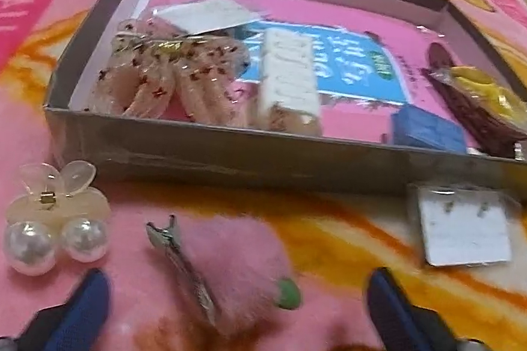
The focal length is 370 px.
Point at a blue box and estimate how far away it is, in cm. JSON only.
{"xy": [426, 130], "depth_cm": 17.1}
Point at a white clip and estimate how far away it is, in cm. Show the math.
Pixel: (291, 79)
Endpoints: (260, 78), (317, 84)
Apparent size = √((317 − 260)² + (84 − 78)²) = 57 px
Real size ≈ 2.6 cm
Distance = focal length × real size / apparent size = 370 × 2.6 / 57 = 16.9 cm
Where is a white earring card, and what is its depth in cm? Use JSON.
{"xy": [465, 232], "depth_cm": 15.9}
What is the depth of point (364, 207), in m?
0.167
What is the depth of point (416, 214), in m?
0.163
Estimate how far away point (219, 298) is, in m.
0.104
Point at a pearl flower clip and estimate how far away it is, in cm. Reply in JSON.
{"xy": [56, 217], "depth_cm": 12.3}
